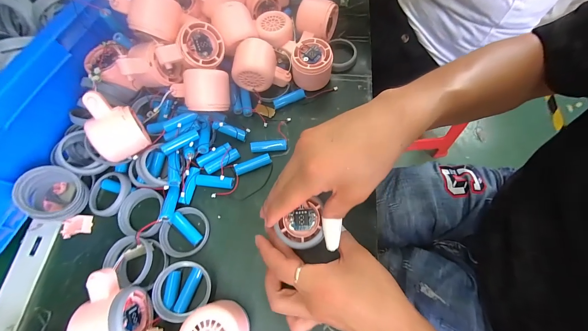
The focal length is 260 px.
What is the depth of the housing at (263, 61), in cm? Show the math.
Edge pixels: (231, 73), (290, 73)
True span: about 8.6 cm
Apparent span = 290 - 231 = 59 px
Distance from the camera = focal length * true span / apparent span = 260 * 8.6 / 59 = 37.9 cm
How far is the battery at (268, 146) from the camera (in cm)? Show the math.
Edge pixels: (250, 147), (287, 144)
True span: about 5.2 cm
Apparent span = sqrt((287 - 250)^2 + (147 - 144)^2) = 37 px
Distance from the camera = focal length * true span / apparent span = 260 * 5.2 / 37 = 36.5 cm
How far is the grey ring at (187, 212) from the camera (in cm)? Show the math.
Edge pixels: (158, 232), (209, 232)
True span: about 6.4 cm
Apparent span = 209 - 158 = 51 px
Distance from the camera = focal length * true span / apparent span = 260 * 6.4 / 51 = 32.6 cm
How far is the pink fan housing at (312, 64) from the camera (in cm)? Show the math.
Edge pixels: (312, 37), (312, 91)
True span: about 7.9 cm
Apparent span = 91 - 37 = 54 px
Distance from the camera = focal length * true span / apparent span = 260 * 7.9 / 54 = 38.0 cm
